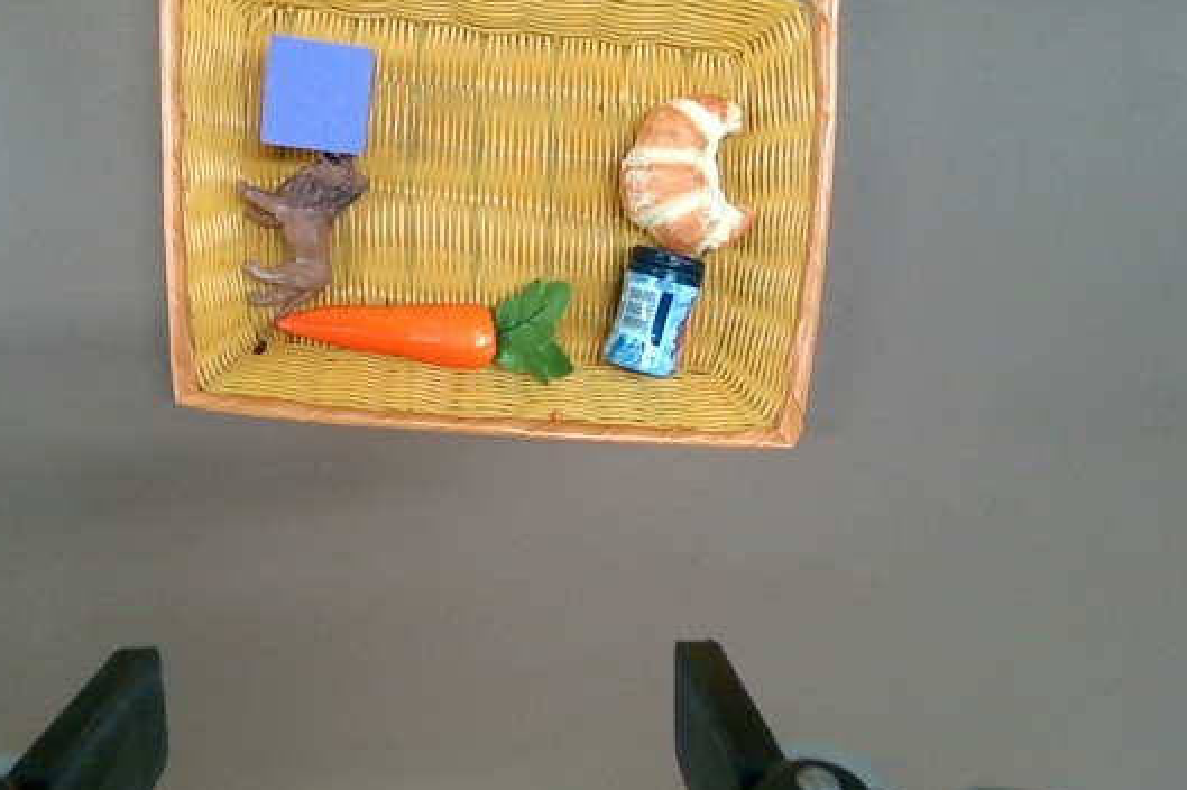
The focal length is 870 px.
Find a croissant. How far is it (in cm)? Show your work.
Pixel: (672, 196)
Edges: (674, 103), (694, 254)
Apparent size = √((694 − 674)² + (254 − 103)²) = 152 px
Real size ≈ 9.4 cm
Distance from the camera = focal length × real size / apparent size = 870 × 9.4 / 152 = 53.8 cm
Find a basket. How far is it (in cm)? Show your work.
Pixel: (523, 57)
Edges: (165, 164), (825, 214)
Apparent size = √((825 − 165)² + (214 − 164)²) = 662 px
Real size ≈ 39.1 cm
Distance from the camera = focal length × real size / apparent size = 870 × 39.1 / 662 = 51.4 cm
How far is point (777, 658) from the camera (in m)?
0.63
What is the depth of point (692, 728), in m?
0.14
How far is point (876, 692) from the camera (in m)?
0.64
